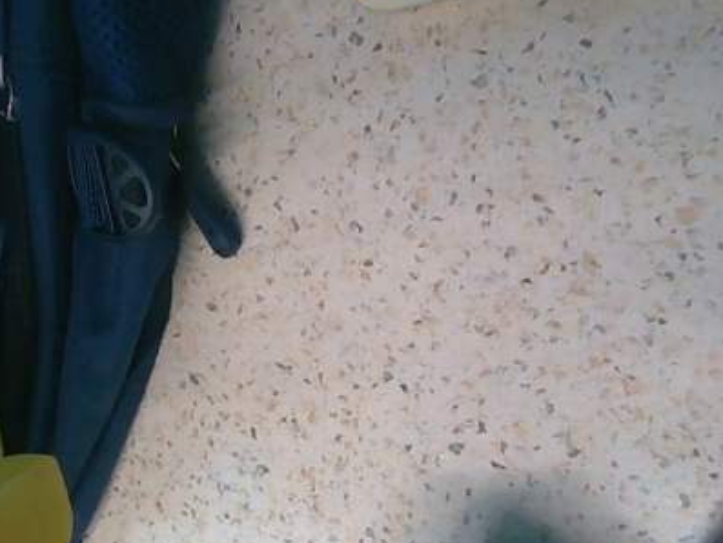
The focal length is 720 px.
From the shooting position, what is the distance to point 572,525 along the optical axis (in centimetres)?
17.3

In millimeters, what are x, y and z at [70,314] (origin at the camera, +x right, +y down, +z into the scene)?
(-85, 12, 216)

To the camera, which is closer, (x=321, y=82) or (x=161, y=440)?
(x=321, y=82)

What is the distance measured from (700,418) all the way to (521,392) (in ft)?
0.136

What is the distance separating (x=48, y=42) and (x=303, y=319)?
104 millimetres

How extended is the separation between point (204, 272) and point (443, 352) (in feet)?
0.291

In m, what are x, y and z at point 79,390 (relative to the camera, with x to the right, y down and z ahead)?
(-0.083, 0.035, 0.218)

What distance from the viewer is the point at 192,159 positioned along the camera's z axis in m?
0.233

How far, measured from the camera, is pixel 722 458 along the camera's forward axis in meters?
0.151

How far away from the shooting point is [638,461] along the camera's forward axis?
16.2cm

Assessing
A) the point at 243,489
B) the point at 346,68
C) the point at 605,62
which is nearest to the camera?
the point at 605,62

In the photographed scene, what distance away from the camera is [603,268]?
6.37 inches

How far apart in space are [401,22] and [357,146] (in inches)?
1.39

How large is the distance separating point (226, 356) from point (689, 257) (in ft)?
0.472

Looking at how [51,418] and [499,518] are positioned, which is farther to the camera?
[51,418]

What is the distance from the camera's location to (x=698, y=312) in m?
0.151

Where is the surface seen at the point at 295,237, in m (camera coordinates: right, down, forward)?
(-0.019, -0.010, 0.212)

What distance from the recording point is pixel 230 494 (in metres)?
0.239

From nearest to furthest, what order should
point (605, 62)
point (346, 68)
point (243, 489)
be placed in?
point (605, 62)
point (346, 68)
point (243, 489)

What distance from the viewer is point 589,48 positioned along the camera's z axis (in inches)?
6.21

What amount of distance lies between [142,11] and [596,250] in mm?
134

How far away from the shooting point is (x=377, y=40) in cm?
18.9
